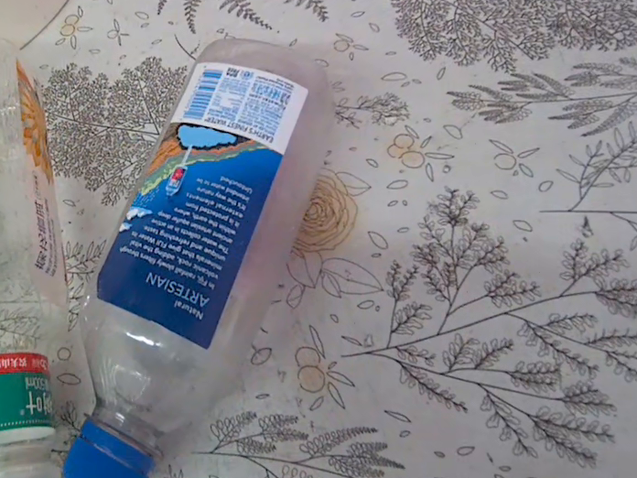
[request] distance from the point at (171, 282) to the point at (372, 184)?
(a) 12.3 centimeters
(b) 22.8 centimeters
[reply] (a)
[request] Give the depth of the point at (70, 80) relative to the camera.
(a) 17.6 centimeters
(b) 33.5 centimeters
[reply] (b)
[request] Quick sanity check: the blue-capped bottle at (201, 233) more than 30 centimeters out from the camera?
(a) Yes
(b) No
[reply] (b)
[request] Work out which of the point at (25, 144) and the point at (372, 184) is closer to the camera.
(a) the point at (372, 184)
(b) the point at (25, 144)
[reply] (b)
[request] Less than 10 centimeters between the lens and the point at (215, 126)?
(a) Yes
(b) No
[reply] (b)
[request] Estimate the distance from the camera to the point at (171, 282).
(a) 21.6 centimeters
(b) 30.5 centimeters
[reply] (a)
